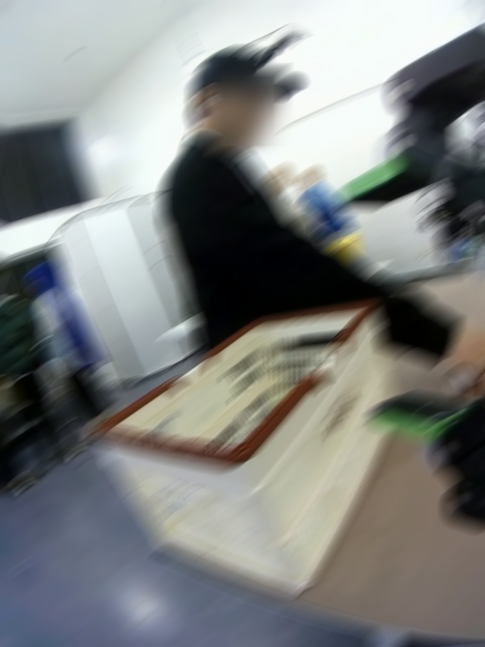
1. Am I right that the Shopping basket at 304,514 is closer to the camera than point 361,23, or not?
Yes
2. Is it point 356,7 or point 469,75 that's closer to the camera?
point 469,75
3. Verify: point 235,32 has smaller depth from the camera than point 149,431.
No
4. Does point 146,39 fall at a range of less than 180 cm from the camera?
No
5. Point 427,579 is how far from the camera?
Estimated at 27 cm.
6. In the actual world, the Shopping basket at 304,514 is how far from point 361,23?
415 cm
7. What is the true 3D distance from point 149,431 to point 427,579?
My estimate is 40 cm.
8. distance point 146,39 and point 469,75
Around 478 cm, point to point.
